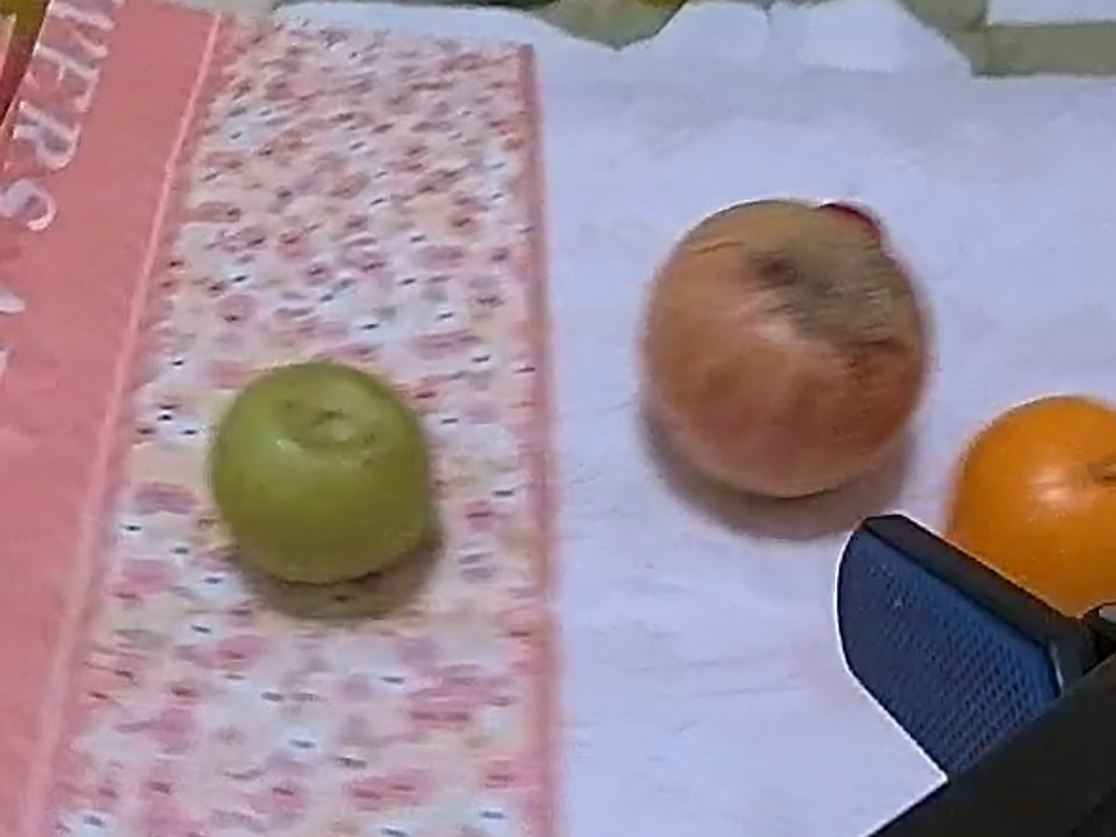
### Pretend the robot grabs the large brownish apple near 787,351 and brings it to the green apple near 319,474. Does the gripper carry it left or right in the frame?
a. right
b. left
b

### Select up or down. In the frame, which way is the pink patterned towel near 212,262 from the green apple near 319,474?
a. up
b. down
a

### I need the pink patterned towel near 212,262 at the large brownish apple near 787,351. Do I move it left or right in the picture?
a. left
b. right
b

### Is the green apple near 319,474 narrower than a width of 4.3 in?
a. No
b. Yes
b

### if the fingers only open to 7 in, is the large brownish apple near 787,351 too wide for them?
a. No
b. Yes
a

